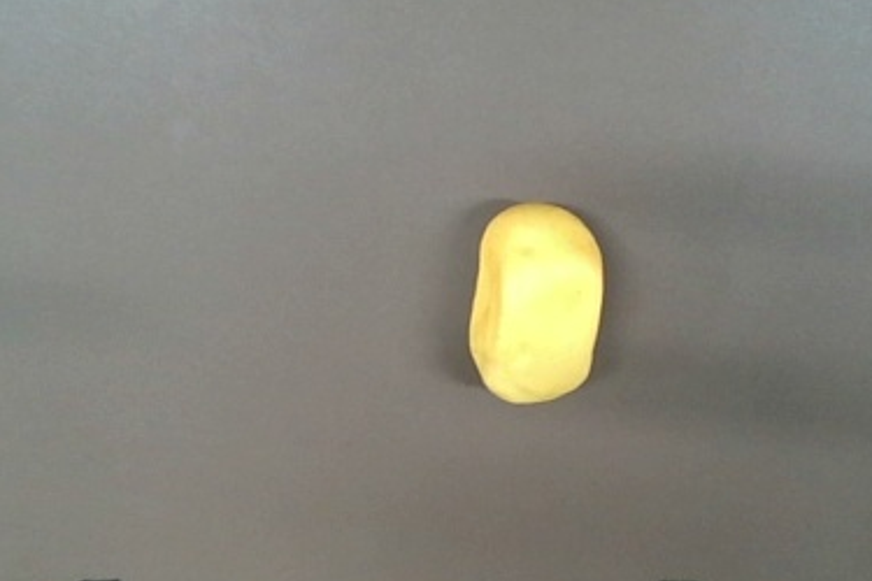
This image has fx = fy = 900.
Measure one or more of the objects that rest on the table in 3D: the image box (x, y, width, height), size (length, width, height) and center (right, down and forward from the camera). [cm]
1. yellow potato: [470, 202, 132, 202], [8.6, 5.6, 4.7], [4.6, 0.3, 41.8] cm

